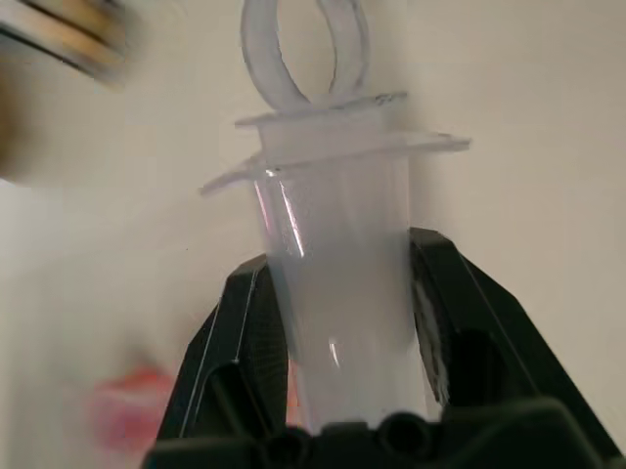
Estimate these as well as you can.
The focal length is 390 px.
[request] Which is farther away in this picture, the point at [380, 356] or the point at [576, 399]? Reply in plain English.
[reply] Between the point at [576, 399] and the point at [380, 356], the one that lies farther from the camera is the point at [380, 356].
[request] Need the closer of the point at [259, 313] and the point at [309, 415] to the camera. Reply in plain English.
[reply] Of the two, the point at [259, 313] and the point at [309, 415], the one nearest the camera is the point at [259, 313].
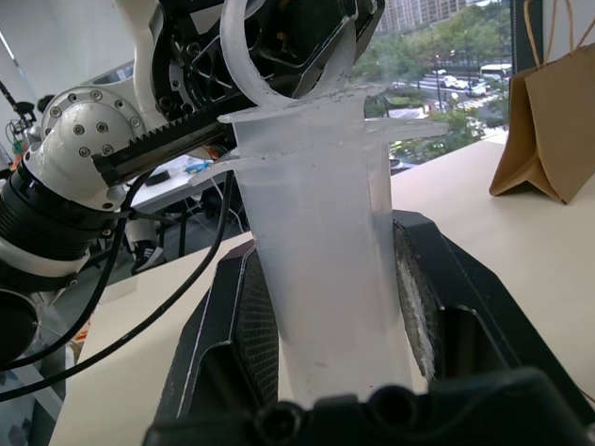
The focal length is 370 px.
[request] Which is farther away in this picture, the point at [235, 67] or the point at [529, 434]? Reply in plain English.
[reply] Between the point at [529, 434] and the point at [235, 67], the one that lies farther from the camera is the point at [235, 67].
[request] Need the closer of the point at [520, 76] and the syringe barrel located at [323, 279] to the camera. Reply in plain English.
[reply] Of the two, the point at [520, 76] and the syringe barrel located at [323, 279], the one nearest the camera is the syringe barrel located at [323, 279].
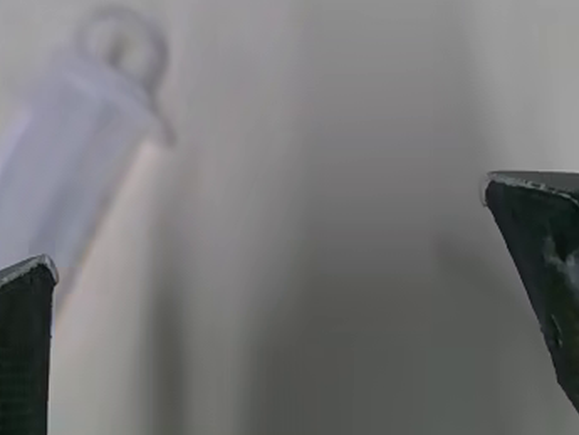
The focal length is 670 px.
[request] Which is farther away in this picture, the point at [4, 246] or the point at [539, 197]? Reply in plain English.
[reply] Between the point at [539, 197] and the point at [4, 246], the one that lies farther from the camera is the point at [4, 246].
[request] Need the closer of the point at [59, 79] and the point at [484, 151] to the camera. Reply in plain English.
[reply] Of the two, the point at [59, 79] and the point at [484, 151], the one nearest the camera is the point at [484, 151].
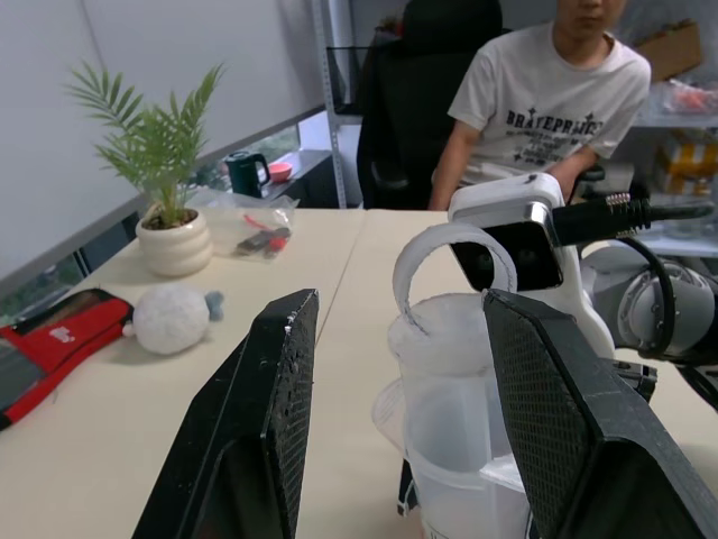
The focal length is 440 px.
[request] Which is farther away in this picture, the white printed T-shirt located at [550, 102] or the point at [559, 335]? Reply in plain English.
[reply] Between the point at [559, 335] and the white printed T-shirt located at [550, 102], the one that lies farther from the camera is the white printed T-shirt located at [550, 102].
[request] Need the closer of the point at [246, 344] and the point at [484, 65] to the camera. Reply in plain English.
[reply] Of the two, the point at [246, 344] and the point at [484, 65], the one nearest the camera is the point at [246, 344].
